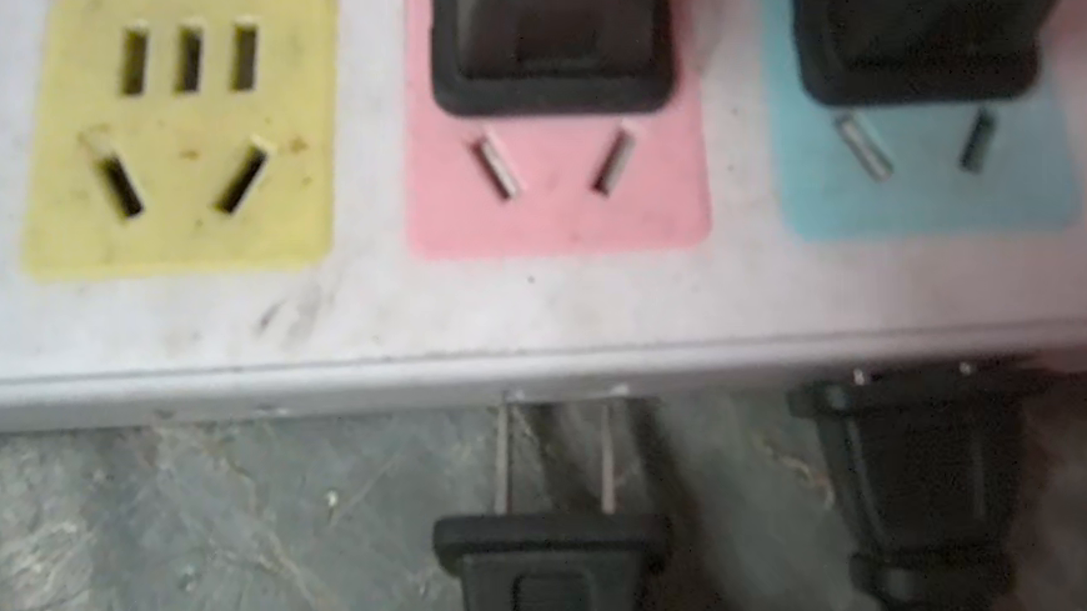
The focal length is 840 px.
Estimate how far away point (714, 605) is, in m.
0.112
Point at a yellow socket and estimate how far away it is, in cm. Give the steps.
Position in the image: (181, 121)
Edges: (33, 131), (334, 124)
Apparent size = √((334 − 33)² + (131 − 124)²) = 301 px
Real size ≈ 3.4 cm
Distance = focal length × real size ÷ apparent size = 840 × 3.4 ÷ 301 = 9.5 cm
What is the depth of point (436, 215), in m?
0.094
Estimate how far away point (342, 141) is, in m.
0.095
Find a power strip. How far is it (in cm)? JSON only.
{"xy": [292, 321], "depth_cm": 9.1}
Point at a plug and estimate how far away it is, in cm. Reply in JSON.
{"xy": [542, 605], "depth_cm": 8.5}
